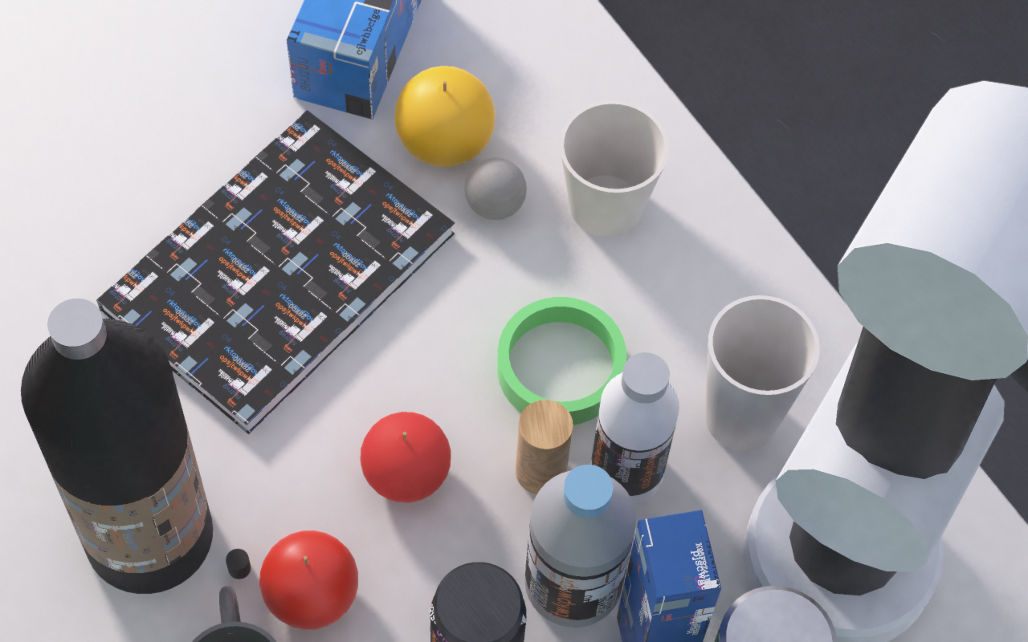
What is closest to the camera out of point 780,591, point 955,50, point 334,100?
point 780,591

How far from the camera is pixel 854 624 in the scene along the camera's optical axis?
1326 millimetres

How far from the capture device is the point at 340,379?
1.438 m

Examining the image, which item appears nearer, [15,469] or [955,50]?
[15,469]

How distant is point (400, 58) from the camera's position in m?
1.570

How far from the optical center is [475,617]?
48.14 inches

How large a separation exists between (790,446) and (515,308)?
0.223 meters

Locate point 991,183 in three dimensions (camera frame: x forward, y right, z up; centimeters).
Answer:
(95.2, 22.6, 6.5)

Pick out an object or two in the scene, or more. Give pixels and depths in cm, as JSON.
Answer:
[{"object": "bottle", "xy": [579, 546], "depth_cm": 124.8}]

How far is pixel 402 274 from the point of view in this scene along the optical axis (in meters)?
1.468

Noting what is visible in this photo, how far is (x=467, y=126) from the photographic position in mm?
1473

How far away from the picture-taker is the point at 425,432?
1.361 meters

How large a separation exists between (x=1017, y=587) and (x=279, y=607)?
0.504 metres

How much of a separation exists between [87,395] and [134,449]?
52 millimetres

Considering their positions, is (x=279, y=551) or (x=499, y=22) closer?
(x=279, y=551)

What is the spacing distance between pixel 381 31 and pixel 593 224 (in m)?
0.213

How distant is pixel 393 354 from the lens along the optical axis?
144.9 cm

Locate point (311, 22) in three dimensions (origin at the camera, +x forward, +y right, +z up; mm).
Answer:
(1489, -150, 222)
